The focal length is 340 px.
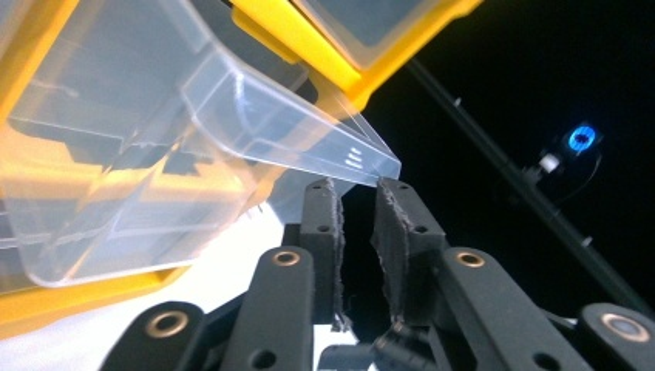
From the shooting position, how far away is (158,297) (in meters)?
0.25

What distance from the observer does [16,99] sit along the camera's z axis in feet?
0.25

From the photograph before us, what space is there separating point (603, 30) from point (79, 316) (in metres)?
1.44

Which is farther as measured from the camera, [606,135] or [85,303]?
[606,135]

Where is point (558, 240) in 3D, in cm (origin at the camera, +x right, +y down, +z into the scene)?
(72.3, 17.2, 104.3)

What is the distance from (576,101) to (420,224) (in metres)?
1.29

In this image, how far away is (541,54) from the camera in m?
1.11

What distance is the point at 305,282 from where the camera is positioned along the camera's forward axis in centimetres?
6.3

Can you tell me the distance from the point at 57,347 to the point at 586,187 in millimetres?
1307

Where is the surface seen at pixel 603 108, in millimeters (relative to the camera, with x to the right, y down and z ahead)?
(865, -240, 1044)

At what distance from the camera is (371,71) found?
0.574 feet

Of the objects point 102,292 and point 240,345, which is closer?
point 240,345

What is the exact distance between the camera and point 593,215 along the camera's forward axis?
41.27 inches

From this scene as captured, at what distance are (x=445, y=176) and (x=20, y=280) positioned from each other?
3.832 feet

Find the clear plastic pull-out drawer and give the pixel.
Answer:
[193,155]

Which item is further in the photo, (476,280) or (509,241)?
(509,241)

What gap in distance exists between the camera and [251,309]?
0.06 meters

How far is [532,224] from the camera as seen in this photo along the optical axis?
1075 millimetres
